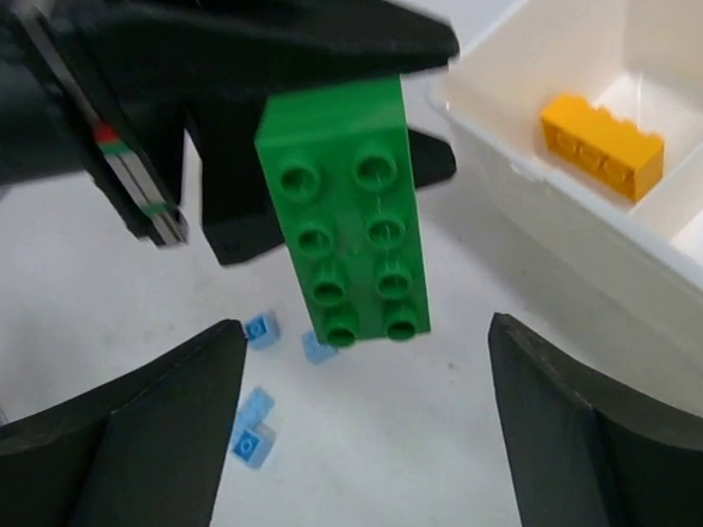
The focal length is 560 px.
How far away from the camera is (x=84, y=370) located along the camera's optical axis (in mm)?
392

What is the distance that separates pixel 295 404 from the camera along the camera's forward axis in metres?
0.31

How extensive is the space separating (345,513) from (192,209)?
24.7cm

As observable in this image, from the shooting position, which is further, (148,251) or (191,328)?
(148,251)

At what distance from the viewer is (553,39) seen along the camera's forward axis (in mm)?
272

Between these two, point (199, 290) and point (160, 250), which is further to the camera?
point (160, 250)

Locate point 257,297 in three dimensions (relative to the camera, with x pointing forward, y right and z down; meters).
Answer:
(0.357, -0.059, 0.022)

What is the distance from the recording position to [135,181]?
0.492ft

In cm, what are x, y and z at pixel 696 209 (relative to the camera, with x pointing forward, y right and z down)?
(25.3, 16.5, -2.6)

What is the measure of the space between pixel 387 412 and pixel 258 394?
0.262ft

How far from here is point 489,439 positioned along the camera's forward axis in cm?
25.9

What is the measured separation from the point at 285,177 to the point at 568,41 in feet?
0.75

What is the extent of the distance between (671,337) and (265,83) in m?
0.20

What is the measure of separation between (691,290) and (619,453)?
0.13 meters

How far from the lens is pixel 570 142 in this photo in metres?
0.29

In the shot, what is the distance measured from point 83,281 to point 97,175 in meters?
0.32

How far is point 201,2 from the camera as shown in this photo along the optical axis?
0.14 m

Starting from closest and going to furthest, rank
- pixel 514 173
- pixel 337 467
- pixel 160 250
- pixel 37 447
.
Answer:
1. pixel 37 447
2. pixel 514 173
3. pixel 337 467
4. pixel 160 250

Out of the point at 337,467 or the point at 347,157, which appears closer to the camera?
the point at 347,157

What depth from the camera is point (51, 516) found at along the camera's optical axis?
6.6 centimetres

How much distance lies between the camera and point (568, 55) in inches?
11.21

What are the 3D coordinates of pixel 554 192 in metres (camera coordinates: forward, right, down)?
(0.207, 0.078, -0.027)

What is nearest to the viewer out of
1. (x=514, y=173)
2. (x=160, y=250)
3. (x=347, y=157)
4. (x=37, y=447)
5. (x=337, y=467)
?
(x=37, y=447)
